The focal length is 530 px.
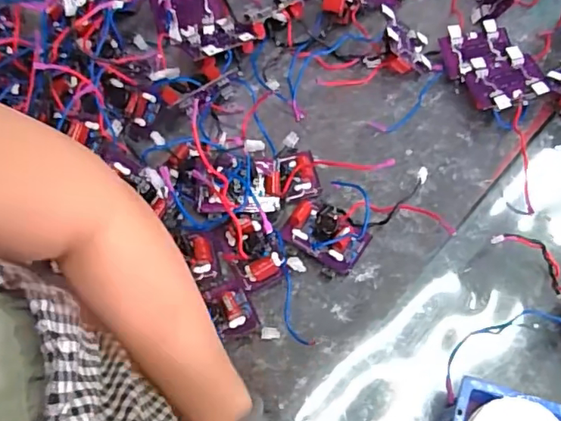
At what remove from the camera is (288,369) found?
1.901 feet

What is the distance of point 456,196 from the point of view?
0.65 meters

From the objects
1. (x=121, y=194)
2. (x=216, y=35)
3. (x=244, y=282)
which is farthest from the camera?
(x=216, y=35)

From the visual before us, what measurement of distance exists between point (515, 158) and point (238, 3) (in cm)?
46.7

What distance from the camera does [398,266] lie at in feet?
2.02

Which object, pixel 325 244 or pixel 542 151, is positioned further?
pixel 542 151

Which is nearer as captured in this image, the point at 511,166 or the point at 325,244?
the point at 325,244

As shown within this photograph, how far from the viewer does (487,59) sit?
0.69 m

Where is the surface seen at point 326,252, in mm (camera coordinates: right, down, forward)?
(55, 50, 613)

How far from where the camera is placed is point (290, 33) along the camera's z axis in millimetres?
761

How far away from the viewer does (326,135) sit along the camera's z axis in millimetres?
705

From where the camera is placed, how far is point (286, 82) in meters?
0.73

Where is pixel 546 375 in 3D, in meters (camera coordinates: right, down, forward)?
(0.295, 0.183, 0.550)

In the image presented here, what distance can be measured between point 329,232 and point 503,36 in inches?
14.86

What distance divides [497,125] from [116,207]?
51.3 cm

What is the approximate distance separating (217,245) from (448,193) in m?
0.29

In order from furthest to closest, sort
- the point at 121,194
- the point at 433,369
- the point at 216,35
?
the point at 216,35 > the point at 433,369 > the point at 121,194

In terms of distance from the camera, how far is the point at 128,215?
0.39 m

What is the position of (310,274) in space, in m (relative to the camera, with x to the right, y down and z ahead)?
(0.037, 0.078, 0.629)

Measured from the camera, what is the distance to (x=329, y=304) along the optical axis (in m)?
0.61

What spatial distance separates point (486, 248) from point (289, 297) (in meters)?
0.25

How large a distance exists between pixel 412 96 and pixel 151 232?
1.507 ft

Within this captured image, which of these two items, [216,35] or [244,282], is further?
[216,35]
